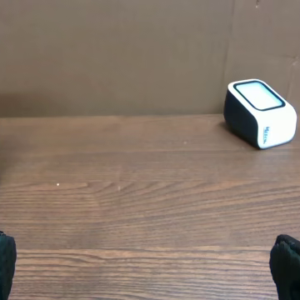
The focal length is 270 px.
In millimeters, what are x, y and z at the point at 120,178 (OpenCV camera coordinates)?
(-45, 44, 413)

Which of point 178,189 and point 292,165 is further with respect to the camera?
point 292,165

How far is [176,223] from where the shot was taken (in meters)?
0.33

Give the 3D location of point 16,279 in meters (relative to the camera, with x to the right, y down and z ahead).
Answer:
(-0.134, 0.130, 0.264)

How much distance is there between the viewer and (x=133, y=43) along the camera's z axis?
22.08 inches

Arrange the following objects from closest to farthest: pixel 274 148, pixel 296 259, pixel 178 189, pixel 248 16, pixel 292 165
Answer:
1. pixel 296 259
2. pixel 178 189
3. pixel 292 165
4. pixel 274 148
5. pixel 248 16

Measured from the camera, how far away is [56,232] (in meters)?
0.32

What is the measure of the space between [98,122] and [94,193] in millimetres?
247

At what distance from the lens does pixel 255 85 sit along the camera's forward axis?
523 millimetres

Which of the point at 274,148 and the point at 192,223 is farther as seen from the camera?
the point at 274,148

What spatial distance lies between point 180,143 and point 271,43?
28.4 centimetres

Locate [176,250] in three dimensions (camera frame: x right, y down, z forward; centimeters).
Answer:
(2.9, 11.0, 29.8)

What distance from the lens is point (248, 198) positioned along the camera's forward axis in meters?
0.37

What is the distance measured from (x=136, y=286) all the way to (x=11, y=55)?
548mm

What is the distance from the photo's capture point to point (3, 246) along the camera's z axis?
9.0 centimetres

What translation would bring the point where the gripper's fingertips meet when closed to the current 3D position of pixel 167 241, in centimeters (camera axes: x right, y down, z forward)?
(2.5, 7.0, 21.4)

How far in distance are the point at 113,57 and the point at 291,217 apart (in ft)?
1.46

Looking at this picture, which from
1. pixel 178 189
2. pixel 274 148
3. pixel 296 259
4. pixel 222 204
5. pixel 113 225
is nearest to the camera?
pixel 296 259

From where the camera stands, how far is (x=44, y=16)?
53.8 centimetres

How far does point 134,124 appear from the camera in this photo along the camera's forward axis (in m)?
0.58

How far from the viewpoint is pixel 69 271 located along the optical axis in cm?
27.3

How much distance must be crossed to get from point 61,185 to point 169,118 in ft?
0.97

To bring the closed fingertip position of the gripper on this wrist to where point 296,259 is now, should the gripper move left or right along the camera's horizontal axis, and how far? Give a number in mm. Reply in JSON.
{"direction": "right", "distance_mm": 48}

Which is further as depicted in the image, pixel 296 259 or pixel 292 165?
pixel 292 165

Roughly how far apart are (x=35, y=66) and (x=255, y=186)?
0.51m

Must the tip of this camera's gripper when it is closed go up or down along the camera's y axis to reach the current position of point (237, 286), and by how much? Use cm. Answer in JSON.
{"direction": "down", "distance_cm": 9.8}

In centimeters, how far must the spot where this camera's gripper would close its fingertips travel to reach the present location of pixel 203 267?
21.2
